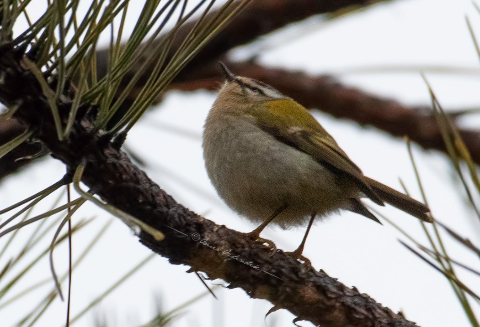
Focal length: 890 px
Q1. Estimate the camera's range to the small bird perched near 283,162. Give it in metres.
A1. Roughly 0.282 metres from the viewpoint.

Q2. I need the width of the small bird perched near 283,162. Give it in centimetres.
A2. Something like 4.4 centimetres.

